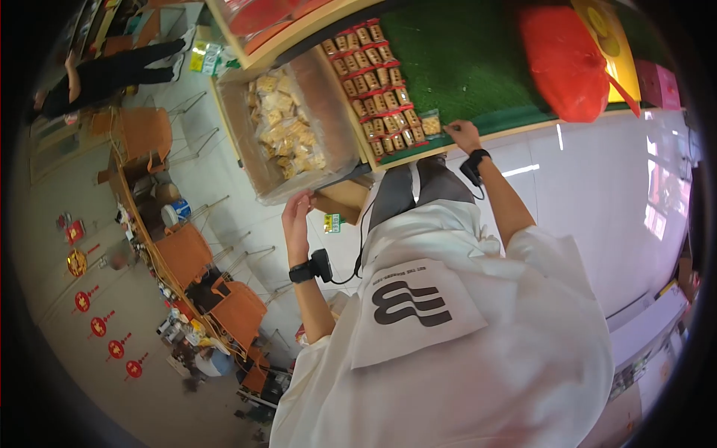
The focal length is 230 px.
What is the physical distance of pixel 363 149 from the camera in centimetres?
69.4

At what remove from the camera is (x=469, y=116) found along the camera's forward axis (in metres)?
0.585

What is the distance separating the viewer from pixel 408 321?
0.796 feet

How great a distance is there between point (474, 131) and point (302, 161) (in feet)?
1.798

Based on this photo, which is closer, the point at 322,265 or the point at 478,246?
the point at 478,246

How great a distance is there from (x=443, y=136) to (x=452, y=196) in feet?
0.750

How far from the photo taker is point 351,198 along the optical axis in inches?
59.81

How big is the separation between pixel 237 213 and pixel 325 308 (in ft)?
6.259

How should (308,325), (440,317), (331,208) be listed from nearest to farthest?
(440,317), (308,325), (331,208)

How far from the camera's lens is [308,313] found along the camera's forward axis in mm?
436

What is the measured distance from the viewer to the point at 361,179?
4.757 ft

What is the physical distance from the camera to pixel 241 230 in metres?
2.090

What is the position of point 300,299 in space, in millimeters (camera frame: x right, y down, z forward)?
(-116, 165, 442)

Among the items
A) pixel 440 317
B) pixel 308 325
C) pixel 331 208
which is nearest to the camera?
pixel 440 317

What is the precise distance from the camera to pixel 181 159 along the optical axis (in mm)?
1861

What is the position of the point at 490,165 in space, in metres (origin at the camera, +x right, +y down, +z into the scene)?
(0.296, -0.121, 0.439)

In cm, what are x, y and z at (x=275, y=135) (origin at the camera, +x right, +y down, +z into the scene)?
(-28.1, -28.7, 71.0)

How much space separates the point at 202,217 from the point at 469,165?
8.254 feet

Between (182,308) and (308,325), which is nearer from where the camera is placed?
(308,325)

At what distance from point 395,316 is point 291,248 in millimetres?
280

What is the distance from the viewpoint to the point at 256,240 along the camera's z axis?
2.109m

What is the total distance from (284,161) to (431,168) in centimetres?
60.6
